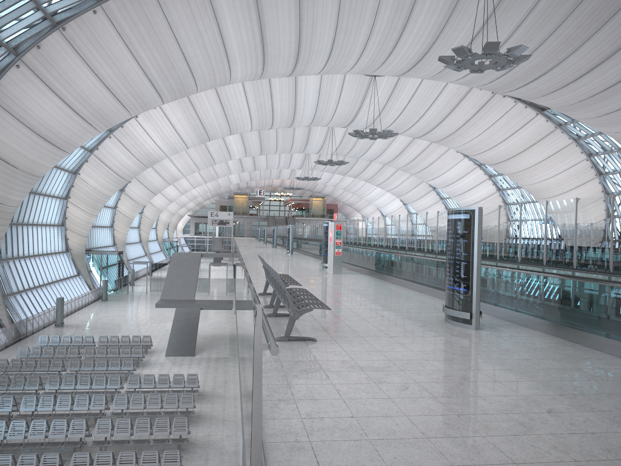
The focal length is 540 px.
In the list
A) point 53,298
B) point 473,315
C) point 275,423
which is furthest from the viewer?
point 53,298

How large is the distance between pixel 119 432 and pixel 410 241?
11.3 meters

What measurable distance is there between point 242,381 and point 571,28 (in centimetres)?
3096

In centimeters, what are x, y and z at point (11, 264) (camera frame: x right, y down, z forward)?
(-1909, 204, 3438)

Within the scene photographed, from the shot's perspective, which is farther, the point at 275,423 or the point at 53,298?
the point at 53,298

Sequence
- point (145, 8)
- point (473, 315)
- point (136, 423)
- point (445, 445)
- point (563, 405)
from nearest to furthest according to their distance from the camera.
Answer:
point (445, 445) → point (563, 405) → point (473, 315) → point (136, 423) → point (145, 8)

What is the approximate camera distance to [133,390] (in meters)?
21.2

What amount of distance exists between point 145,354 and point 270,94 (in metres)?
25.0

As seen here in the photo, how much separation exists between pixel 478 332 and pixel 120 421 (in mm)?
11643

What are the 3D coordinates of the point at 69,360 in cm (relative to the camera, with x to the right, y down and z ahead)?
(-1076, 570, 2401)

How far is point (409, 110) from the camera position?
47.8 metres

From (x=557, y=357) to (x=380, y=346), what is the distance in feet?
6.94

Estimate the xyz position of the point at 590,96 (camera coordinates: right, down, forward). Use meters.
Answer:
(17.62, -8.61, 33.86)

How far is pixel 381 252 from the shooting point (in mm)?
17479

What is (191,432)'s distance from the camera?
16989mm

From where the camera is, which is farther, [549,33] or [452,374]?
[549,33]

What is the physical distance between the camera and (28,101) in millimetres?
25893

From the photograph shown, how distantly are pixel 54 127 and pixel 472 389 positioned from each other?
28.1 m

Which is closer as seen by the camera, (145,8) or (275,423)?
(275,423)

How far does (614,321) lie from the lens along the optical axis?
682cm

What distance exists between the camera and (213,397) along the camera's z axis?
2055 centimetres

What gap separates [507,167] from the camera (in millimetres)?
53441

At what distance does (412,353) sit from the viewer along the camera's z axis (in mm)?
6477
